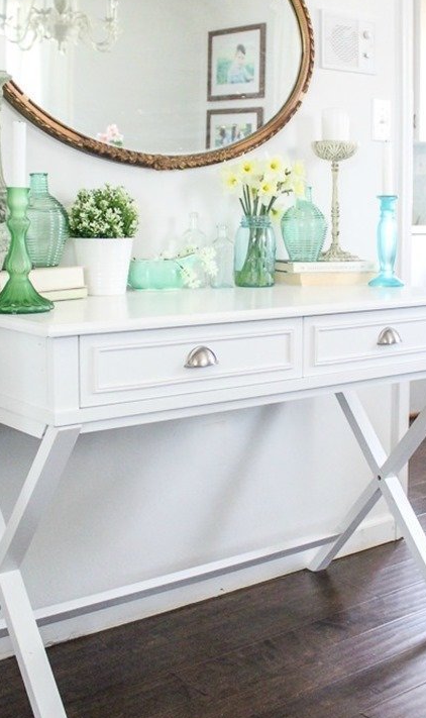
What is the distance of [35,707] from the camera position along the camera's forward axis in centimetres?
180

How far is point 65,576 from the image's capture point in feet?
7.70

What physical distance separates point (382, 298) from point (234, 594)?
0.96 m

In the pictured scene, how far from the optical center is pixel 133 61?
7.47 ft

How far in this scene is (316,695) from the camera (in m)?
2.11

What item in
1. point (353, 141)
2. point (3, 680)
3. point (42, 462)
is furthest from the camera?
point (353, 141)

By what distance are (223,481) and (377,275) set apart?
2.25 feet

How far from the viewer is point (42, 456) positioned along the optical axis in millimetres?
1690

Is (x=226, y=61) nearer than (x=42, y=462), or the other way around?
(x=42, y=462)

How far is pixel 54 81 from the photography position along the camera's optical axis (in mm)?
2155

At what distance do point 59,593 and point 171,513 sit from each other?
1.16ft

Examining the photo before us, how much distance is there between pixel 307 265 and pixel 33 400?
3.24ft

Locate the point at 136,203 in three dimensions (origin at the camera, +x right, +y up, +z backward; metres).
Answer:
(-0.19, 0.38, -2.37)

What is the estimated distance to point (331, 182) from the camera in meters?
2.80

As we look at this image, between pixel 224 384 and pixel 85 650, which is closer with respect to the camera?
pixel 224 384

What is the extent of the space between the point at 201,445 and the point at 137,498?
227 mm

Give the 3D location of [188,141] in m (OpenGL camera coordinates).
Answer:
(-0.06, 0.55, -2.41)

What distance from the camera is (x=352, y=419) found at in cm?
264

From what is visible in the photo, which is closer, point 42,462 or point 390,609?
point 42,462

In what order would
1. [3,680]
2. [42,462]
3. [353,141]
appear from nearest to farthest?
1. [42,462]
2. [3,680]
3. [353,141]

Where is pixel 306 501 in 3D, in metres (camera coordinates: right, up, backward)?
(0.27, -0.41, -2.84)

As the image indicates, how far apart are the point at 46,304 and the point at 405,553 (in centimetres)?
161

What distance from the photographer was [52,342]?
63.8 inches
